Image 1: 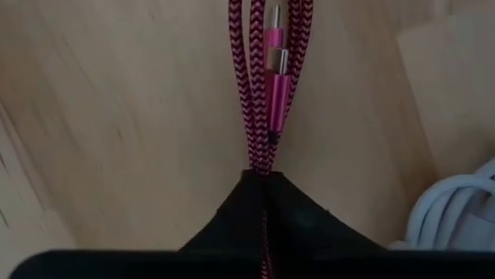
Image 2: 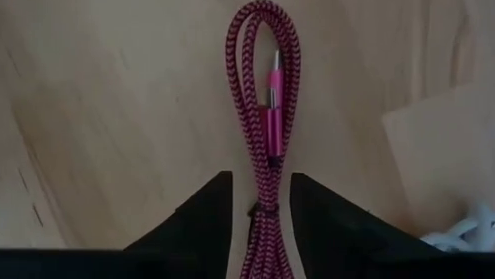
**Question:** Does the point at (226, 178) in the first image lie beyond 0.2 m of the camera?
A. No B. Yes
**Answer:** A. No

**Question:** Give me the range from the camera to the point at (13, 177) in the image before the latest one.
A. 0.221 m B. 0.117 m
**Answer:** B. 0.117 m

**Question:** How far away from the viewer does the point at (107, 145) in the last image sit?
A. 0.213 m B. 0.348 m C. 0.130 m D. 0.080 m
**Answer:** C. 0.130 m

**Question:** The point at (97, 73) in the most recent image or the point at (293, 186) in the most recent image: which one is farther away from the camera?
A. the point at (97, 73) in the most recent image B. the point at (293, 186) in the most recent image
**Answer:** A. the point at (97, 73) in the most recent image

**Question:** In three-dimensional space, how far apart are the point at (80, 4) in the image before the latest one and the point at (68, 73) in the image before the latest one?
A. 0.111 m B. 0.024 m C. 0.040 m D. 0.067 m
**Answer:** B. 0.024 m

